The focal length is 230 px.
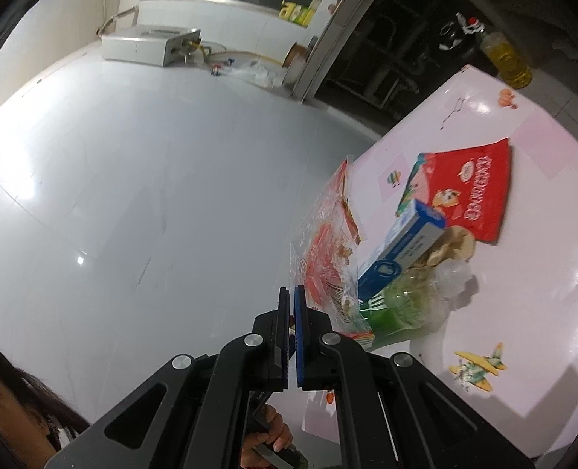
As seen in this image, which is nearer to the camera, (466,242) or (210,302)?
(466,242)

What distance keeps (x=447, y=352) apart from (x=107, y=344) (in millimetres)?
559

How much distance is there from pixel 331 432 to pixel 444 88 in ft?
2.179

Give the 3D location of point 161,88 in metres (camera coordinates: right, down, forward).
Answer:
(-0.538, -0.618, 0.725)

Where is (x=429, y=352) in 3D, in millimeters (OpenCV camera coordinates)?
(158, 132, 201)

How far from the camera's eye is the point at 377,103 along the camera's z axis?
1.325 m

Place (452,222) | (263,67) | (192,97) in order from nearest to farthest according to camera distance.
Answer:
(452,222) < (192,97) < (263,67)

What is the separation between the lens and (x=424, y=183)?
1.054ft

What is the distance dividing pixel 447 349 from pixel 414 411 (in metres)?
0.206

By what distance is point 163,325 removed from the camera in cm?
39.6

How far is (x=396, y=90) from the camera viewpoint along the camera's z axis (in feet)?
3.887

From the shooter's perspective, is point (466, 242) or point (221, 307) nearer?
point (466, 242)

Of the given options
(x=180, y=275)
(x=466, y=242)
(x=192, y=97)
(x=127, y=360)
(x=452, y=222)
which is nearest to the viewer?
(x=466, y=242)

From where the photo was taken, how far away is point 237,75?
93.1cm

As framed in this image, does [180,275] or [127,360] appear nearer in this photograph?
[127,360]

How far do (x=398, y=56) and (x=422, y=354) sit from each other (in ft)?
4.757

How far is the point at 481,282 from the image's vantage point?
17.5 cm

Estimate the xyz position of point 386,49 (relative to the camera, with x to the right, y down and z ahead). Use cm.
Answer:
(55.2, -105.7, 91.7)

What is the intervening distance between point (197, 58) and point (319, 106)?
29.11 inches

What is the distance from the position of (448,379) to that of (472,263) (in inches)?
5.05

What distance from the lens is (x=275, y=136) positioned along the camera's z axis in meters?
0.821

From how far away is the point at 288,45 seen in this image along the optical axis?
117.7 centimetres

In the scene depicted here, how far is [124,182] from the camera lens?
492 millimetres
